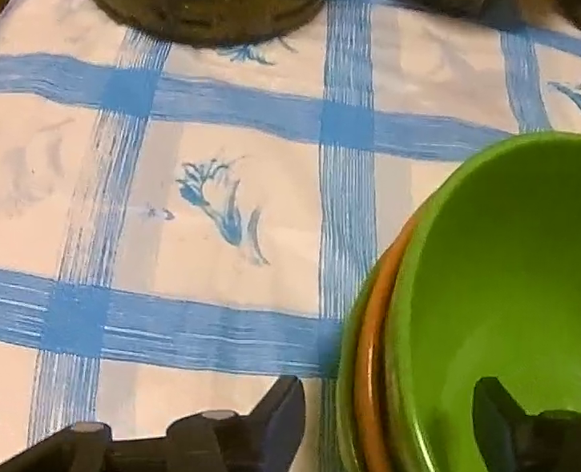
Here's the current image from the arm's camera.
distance from the spot at (78, 265) to the spot at (214, 377)? Use mm.
72
What's the range from the camera to the spot at (111, 83)? Use mm.
279
What's the range from the camera to the spot at (489, 77)? Use mm.
333
Camera distance of the spot at (78, 265)? Use mm.
233
What depth does the camera see the spot at (229, 75) at? Use mm.
295
Between the spot at (89, 150) and the spot at (214, 377), which is nearer the lens?
spot at (214, 377)
Give the depth of the spot at (110, 89) relative to the camera. Use mm.
277
Find the distance between the spot at (111, 83) and the spot at (229, 75). Use mm.
60
